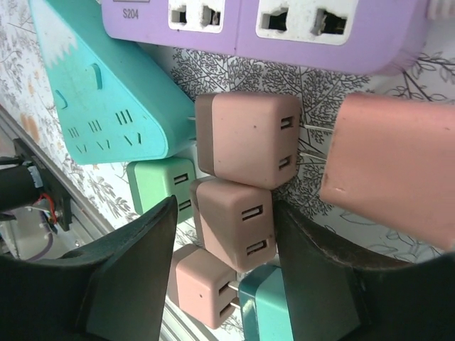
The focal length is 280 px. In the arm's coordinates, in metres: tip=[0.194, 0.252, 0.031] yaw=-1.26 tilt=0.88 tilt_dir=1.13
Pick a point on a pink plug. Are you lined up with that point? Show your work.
Pink plug: pixel (237, 231)
Going straight down, the gripper lands at: (225, 205)
Gap right in the image ≈ 0.018 m
Gap up in the image ≈ -0.004 m
Image right, in the arm's axes = (cos(yaw), sin(yaw)) = (cos(-1.26), sin(-1.26)) = (0.306, -0.952)
Image up, in the arm's axes = (-sin(yaw), cos(yaw)) = (0.952, 0.306)
Move = gap right × image right + gap up × image up = 0.018 × (0.306, -0.952) + (-0.004) × (0.952, 0.306) = (0.002, -0.018) m
New position = tip + move = (0.194, 0.252) + (0.002, -0.018) = (0.196, 0.234) m
Distance to move = √(0.002² + (-0.018)²) = 0.018 m
Lined up (within 0.02 m)? 0.018 < 0.02, so yes
